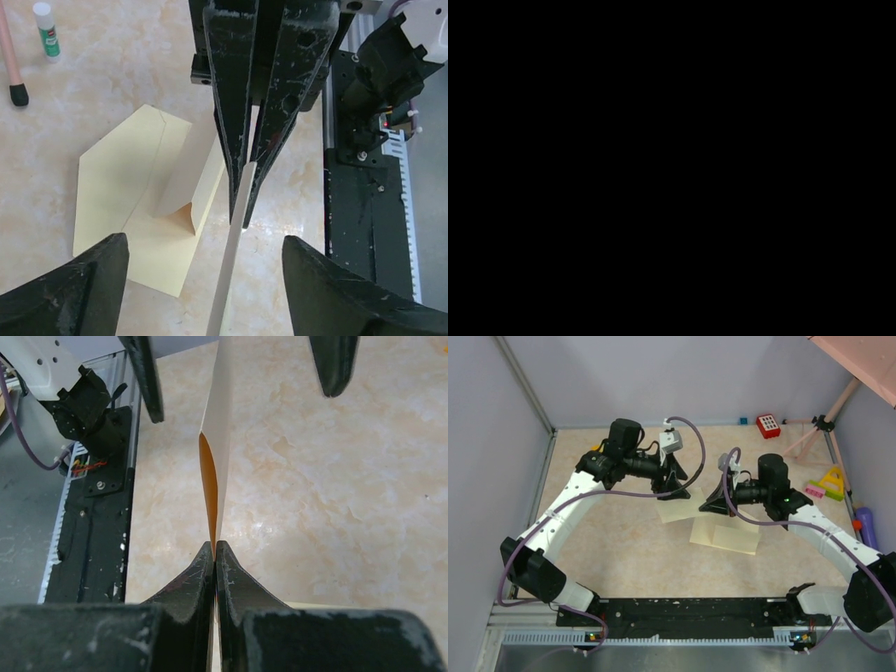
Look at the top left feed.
forward distance from the jaw tips along the gripper's axis to the pink tripod leg at (5,45): 32.1 cm
end effector tip to the glue stick at (45,29) distance: 40.0 cm
the letter at (125,189) distance from fingertips: 31.4 cm
